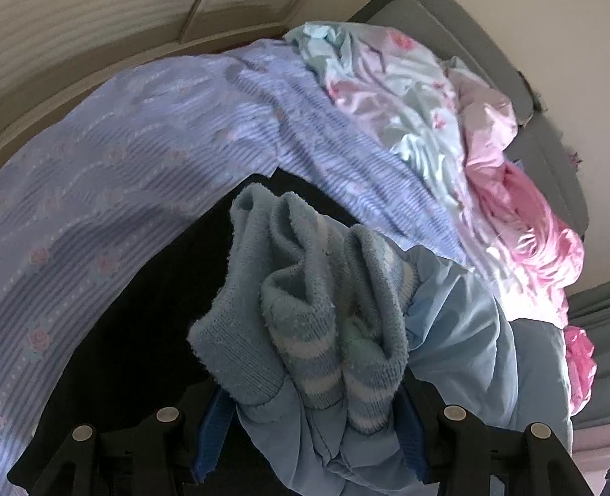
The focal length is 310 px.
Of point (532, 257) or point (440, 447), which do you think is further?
point (532, 257)

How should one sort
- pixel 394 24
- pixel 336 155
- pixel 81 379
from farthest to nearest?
pixel 394 24, pixel 336 155, pixel 81 379

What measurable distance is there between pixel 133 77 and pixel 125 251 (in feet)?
0.824

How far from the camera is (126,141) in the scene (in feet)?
0.863

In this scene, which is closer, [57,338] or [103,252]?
[57,338]

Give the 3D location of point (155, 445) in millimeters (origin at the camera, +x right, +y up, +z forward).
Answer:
(-37, -48, 57)

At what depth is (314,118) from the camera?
460 mm

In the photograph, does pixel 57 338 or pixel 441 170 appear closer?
pixel 57 338

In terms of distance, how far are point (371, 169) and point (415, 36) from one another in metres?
1.143

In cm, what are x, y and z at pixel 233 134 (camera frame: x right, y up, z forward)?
(-8.3, 13.2, 33.3)

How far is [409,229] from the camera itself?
453mm

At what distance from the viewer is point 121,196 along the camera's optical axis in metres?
0.238

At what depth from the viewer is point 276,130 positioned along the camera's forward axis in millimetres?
372

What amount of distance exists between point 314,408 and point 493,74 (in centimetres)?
167.5

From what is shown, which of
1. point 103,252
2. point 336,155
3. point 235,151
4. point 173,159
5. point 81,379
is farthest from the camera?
point 336,155

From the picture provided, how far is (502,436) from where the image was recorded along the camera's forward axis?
0.059m

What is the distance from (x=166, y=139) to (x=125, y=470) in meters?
0.308

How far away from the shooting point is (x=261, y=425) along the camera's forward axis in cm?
8.5

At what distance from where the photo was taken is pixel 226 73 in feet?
1.258

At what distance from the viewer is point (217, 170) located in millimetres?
301

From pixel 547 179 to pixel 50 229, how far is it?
193.7cm

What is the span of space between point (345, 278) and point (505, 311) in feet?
2.037

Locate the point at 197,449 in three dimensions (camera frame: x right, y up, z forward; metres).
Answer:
(-0.027, -0.050, 0.061)
